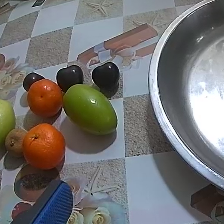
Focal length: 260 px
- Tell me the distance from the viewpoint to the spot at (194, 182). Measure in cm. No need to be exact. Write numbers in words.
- Nineteen centimetres.
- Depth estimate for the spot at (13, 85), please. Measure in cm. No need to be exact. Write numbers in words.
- Thirty-one centimetres.
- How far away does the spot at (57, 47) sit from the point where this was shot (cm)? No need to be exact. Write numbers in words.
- Thirty-one centimetres.
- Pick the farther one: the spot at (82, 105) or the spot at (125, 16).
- The spot at (125, 16).
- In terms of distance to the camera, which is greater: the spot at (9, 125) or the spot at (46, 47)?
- The spot at (46, 47).
